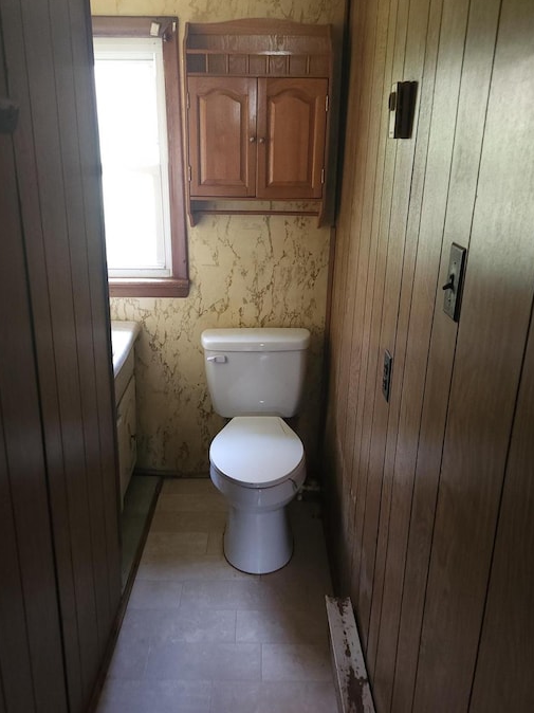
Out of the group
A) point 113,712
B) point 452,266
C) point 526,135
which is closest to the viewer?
point 526,135

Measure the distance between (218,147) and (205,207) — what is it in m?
0.26

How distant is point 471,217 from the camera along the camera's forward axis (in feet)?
2.92

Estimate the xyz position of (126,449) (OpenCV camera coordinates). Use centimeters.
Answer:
(-61, 40, 247)

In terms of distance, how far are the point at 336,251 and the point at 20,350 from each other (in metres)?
1.55

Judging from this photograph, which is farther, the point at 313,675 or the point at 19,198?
the point at 313,675

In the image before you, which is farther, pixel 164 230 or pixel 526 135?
pixel 164 230

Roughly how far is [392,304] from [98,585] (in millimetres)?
1173

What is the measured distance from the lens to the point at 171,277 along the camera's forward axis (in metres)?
2.50

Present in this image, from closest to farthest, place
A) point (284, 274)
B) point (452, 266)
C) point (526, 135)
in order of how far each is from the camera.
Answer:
point (526, 135) < point (452, 266) < point (284, 274)

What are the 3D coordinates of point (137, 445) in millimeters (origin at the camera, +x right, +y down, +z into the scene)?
(-627, 432, 2761)

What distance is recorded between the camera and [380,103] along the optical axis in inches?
61.9

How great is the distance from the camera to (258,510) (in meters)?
2.09

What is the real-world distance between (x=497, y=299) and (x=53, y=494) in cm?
101

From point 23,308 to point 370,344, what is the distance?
36.9 inches

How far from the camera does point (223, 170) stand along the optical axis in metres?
2.19

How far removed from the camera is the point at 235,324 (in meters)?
2.55

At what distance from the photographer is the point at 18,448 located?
1.07m

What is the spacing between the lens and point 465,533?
89 centimetres

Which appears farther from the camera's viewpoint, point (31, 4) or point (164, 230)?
point (164, 230)

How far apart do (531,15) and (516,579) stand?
0.69 m

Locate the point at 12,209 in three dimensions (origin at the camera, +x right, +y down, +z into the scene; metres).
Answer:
(-0.46, -0.27, 1.02)

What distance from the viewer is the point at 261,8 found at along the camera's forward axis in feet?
7.02
